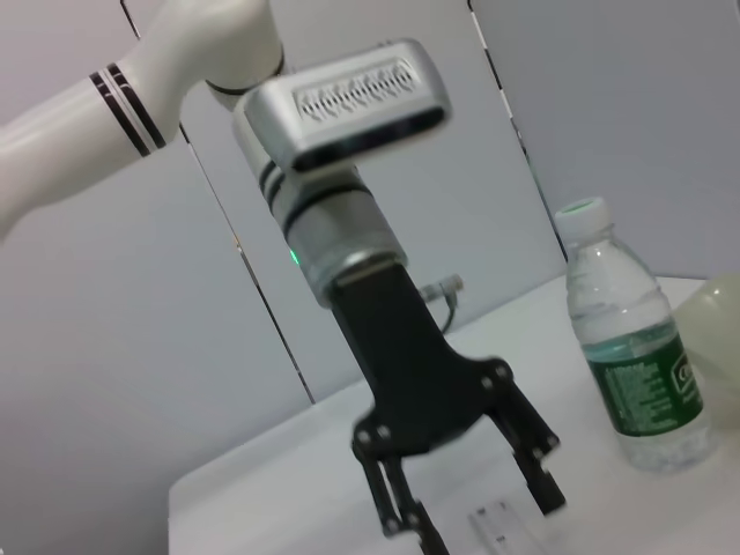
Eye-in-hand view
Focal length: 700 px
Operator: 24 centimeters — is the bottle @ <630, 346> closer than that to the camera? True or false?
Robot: false
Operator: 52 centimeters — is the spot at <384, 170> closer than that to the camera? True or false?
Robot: false
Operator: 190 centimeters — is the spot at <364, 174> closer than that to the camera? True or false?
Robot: true
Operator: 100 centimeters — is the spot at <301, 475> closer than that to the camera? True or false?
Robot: true
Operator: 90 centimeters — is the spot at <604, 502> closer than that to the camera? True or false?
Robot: true
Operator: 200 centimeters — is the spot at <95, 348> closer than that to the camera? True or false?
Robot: true
